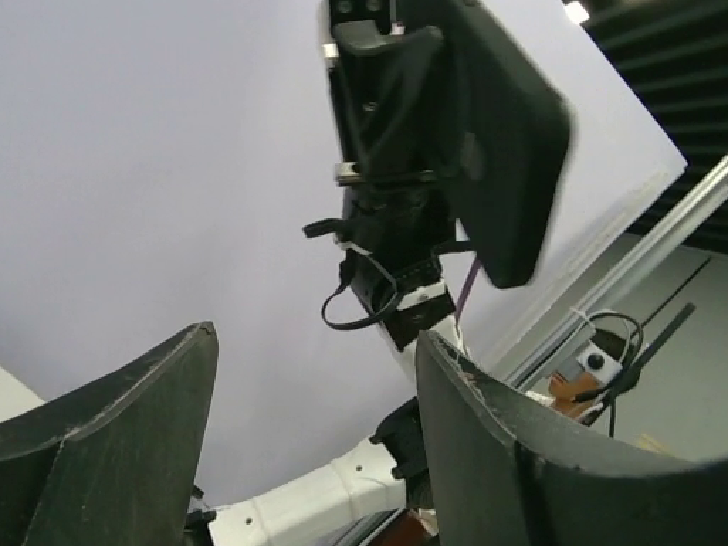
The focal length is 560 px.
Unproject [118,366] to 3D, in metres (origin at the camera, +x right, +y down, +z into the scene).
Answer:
(-0.358, 0.136, 0.791)

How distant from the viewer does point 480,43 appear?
18.6 cm

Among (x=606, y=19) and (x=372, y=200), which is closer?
(x=372, y=200)

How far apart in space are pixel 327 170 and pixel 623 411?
3013 millimetres

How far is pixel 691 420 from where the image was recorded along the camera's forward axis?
2870 mm

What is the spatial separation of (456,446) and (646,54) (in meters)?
3.171

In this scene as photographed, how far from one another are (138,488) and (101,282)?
0.752 meters

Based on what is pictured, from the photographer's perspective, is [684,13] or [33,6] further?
[684,13]

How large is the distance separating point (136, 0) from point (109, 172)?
22.8 centimetres

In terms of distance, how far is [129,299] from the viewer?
2.552 ft

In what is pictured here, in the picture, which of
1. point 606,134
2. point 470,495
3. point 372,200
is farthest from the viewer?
point 606,134

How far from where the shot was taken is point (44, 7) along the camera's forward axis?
0.692 meters

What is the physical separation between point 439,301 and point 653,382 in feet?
10.781

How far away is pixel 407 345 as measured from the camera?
443mm

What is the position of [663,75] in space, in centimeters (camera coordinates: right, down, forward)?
(146.4, -96.6, 280.1)

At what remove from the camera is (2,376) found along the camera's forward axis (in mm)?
690

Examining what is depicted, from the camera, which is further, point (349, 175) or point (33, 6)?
point (33, 6)

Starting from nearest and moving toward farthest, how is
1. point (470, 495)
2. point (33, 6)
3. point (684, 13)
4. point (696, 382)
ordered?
point (470, 495) → point (33, 6) → point (684, 13) → point (696, 382)

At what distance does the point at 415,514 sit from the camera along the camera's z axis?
2.839ft

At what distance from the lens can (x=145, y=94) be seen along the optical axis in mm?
736

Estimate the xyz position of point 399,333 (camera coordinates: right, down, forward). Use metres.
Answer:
(0.027, 0.047, 0.432)

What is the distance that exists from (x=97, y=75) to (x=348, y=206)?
0.528m

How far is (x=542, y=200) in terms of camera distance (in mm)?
170
